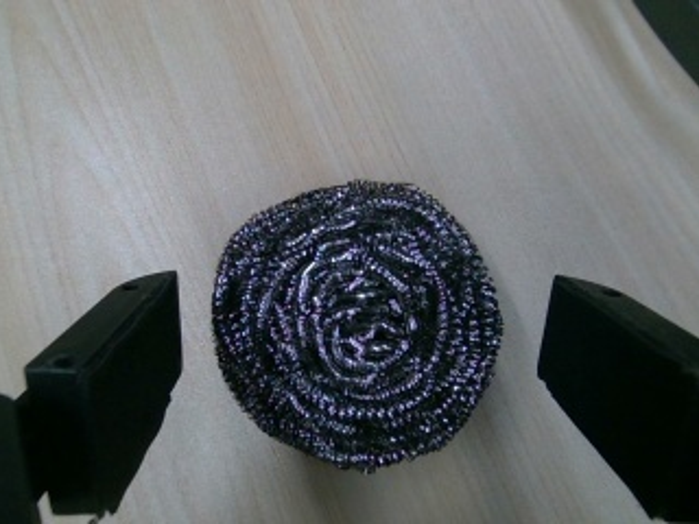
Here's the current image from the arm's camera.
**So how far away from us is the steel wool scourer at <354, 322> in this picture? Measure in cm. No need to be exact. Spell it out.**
Nine centimetres

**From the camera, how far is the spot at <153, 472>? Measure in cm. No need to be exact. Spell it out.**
Twelve centimetres

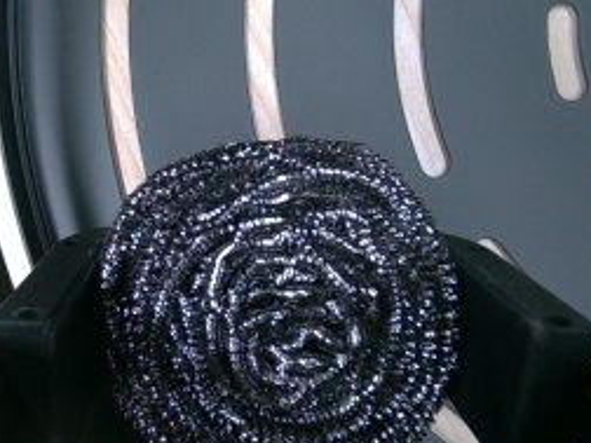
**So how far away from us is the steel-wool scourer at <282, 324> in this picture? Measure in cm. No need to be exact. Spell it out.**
Six centimetres

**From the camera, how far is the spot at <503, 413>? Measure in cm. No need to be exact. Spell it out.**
Seven centimetres

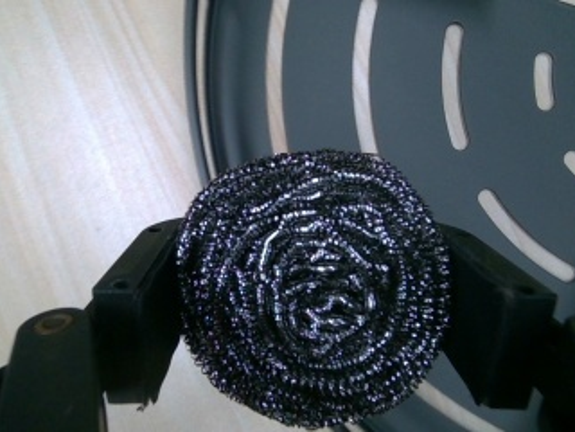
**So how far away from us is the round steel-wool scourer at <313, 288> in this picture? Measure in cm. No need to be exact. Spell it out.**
Six centimetres

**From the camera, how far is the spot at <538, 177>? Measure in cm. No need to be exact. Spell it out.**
Eighteen centimetres

